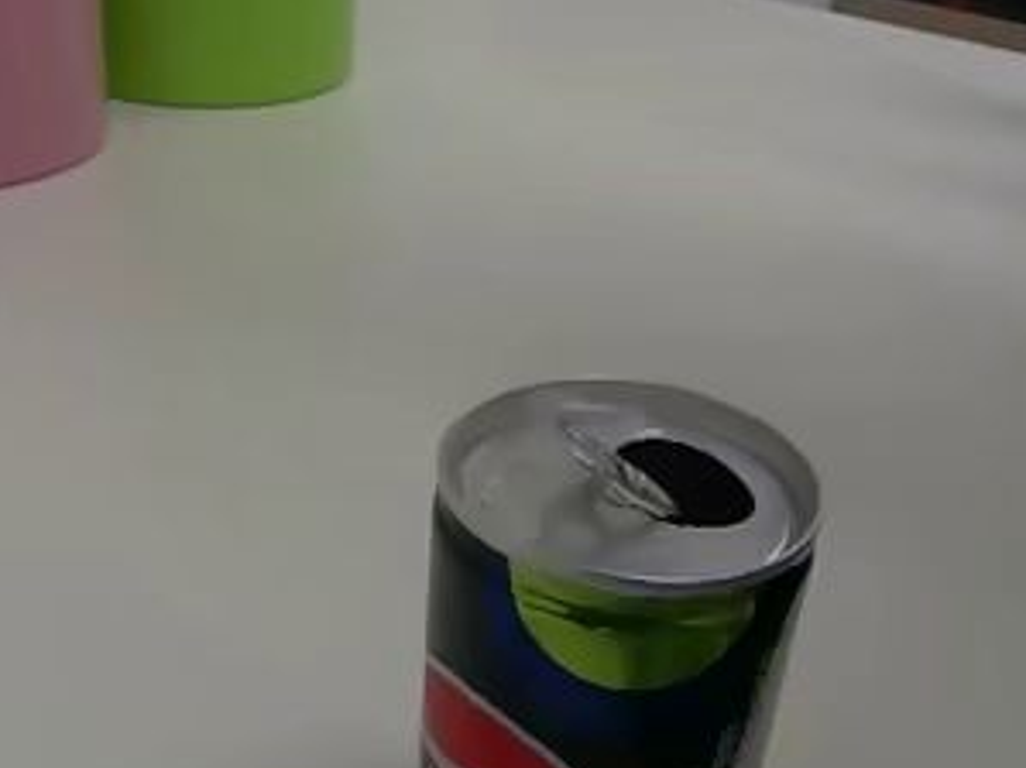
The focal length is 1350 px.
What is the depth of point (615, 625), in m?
0.17
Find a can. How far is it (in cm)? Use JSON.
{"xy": [609, 625], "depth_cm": 16.8}
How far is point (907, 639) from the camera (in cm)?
32.5
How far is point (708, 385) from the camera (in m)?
0.43
